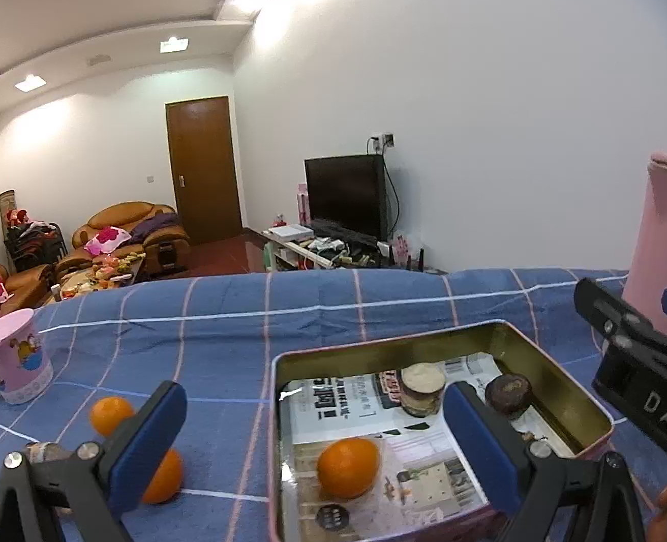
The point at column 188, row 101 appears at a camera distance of 3.51 m.
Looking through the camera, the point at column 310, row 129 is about 2.25 m away.
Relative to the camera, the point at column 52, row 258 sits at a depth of 2.58 m.
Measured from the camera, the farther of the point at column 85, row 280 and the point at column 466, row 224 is the point at column 85, row 280.
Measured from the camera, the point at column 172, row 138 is 3.55 m away.
